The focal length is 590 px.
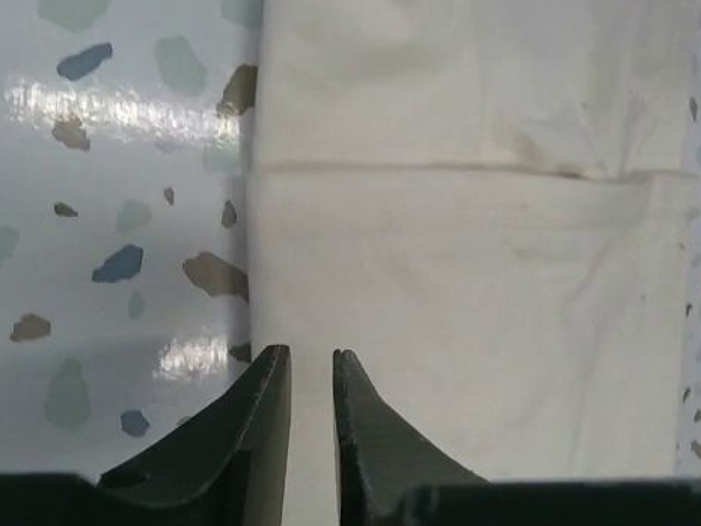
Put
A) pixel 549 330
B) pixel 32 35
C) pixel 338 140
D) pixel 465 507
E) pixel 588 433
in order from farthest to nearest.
pixel 588 433, pixel 549 330, pixel 338 140, pixel 32 35, pixel 465 507

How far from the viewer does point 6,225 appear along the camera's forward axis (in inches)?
6.09

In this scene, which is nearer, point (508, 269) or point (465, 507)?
point (465, 507)

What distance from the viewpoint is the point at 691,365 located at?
357 millimetres

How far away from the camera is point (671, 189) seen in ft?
1.06

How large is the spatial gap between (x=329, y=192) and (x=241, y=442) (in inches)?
5.08

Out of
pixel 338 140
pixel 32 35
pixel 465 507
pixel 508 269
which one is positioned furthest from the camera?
pixel 508 269

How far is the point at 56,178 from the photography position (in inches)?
6.29

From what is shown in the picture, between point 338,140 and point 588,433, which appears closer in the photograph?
point 338,140

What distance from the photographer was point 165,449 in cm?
8.4

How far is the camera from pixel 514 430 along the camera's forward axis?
270mm

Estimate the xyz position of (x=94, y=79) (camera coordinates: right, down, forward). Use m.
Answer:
(-0.072, -0.051, 0.162)

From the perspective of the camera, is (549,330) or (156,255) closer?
(156,255)

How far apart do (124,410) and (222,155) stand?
0.08m

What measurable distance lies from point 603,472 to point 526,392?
8.3 cm

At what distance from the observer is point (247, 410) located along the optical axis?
0.327 ft

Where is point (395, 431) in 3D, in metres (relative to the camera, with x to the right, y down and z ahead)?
(0.007, 0.026, 0.092)

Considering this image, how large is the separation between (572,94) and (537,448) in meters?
0.17

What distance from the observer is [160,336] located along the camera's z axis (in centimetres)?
18.1

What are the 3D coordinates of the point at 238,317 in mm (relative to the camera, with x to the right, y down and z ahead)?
(-37, 18, 194)

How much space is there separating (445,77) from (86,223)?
0.467ft

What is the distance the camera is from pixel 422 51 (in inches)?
8.73

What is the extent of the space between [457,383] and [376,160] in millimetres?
100
